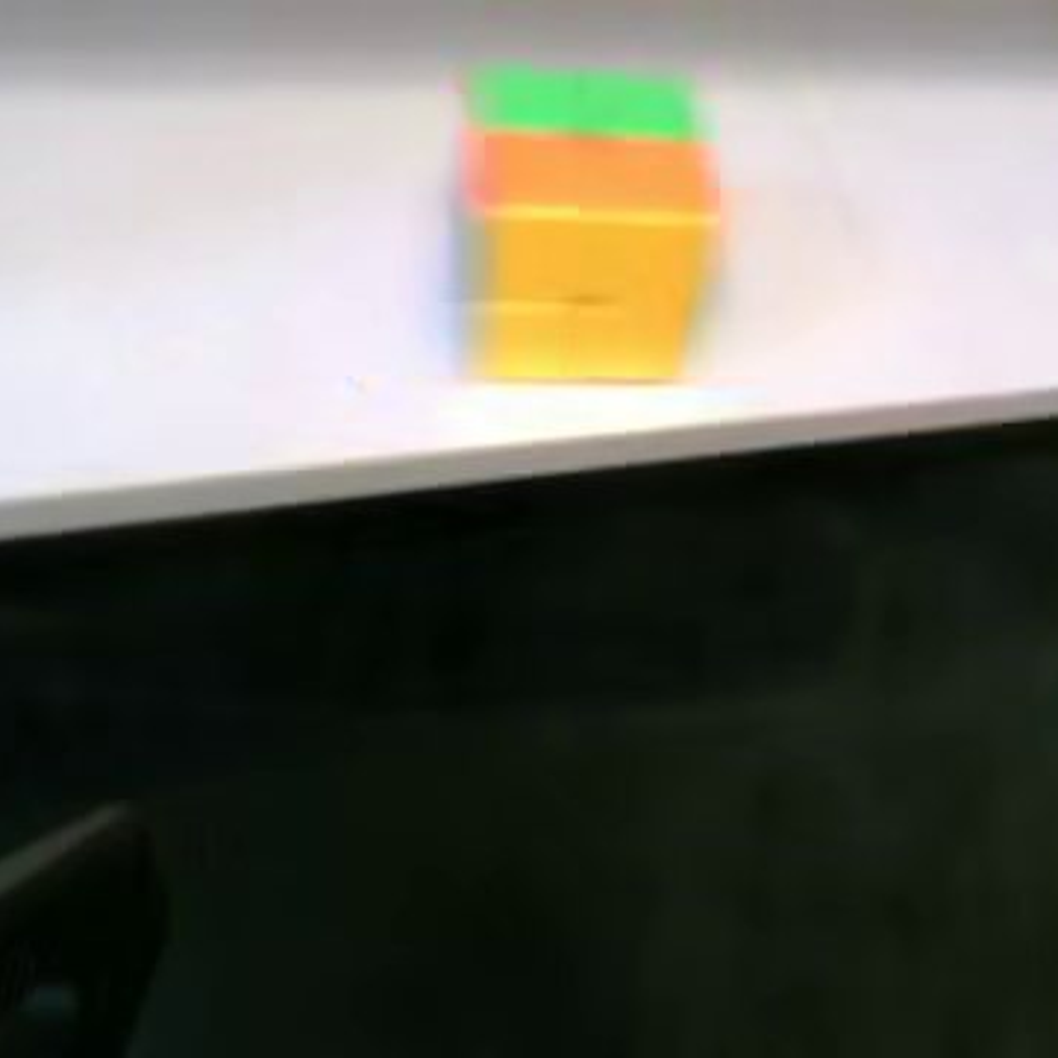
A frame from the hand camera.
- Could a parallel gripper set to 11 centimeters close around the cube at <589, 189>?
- Yes.
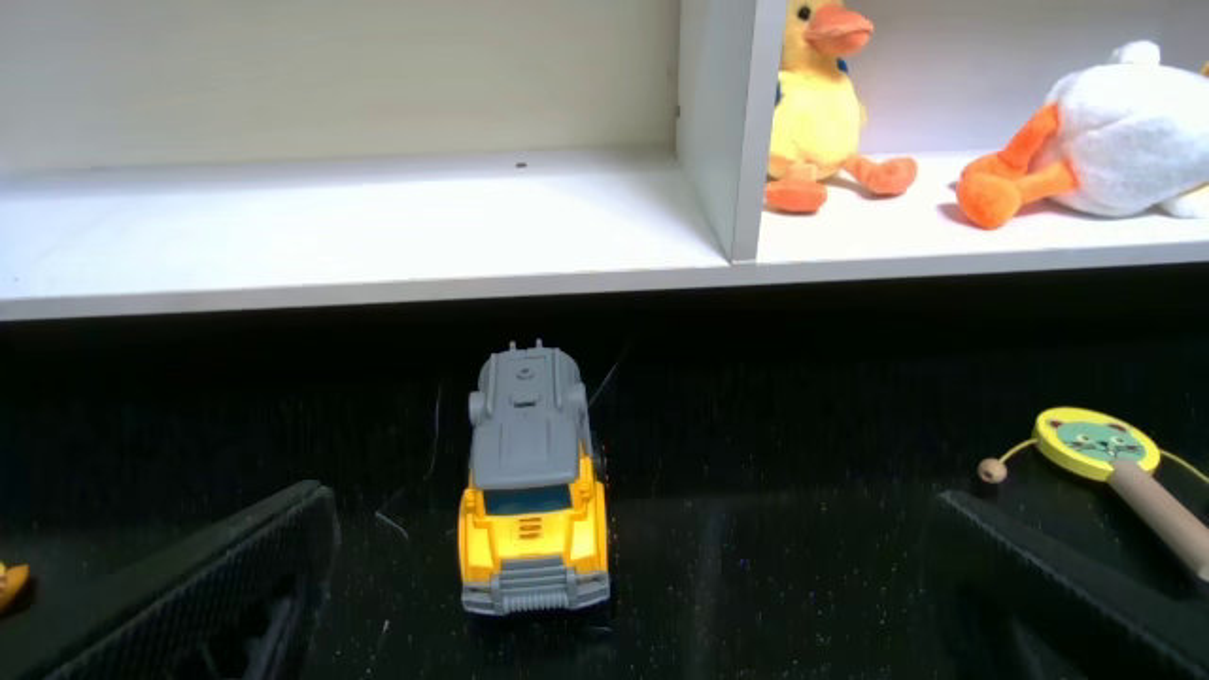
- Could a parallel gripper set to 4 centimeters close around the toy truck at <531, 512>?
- No.
